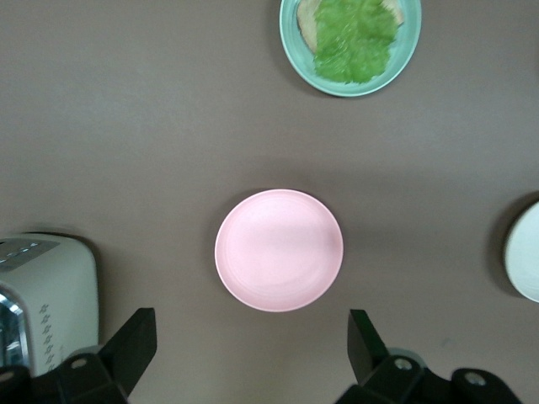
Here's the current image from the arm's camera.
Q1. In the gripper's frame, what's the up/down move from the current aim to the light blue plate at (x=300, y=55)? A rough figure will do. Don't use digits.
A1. up by twenty-five centimetres

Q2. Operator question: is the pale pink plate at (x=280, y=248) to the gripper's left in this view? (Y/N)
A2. N

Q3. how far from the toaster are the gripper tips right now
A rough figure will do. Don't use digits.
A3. thirty-four centimetres

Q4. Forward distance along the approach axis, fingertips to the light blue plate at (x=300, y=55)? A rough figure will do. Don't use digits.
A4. thirty-two centimetres

